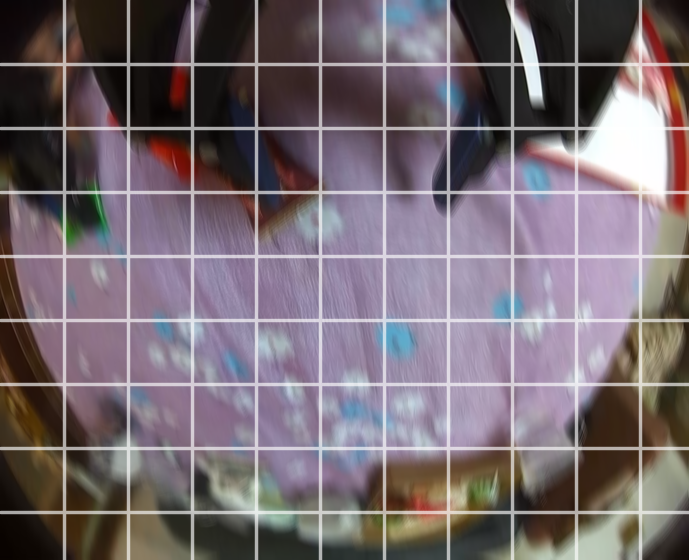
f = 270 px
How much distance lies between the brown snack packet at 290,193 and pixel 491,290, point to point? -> I get 13.6 centimeters.
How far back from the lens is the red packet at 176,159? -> 11.5 centimeters.
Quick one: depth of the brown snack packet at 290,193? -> It's 12.9 centimeters away.
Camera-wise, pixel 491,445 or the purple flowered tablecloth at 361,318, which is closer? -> The purple flowered tablecloth at 361,318 is closest.
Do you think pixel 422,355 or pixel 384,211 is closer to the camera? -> Should be pixel 384,211.
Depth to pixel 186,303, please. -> It's about 16.0 centimeters away.
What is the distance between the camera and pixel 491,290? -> Estimated at 16.0 centimeters.
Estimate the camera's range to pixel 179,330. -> That's 16.9 centimeters.
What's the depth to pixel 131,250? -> It's roughly 14.6 centimeters from the lens.
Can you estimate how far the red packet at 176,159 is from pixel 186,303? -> Around 9.8 centimeters.
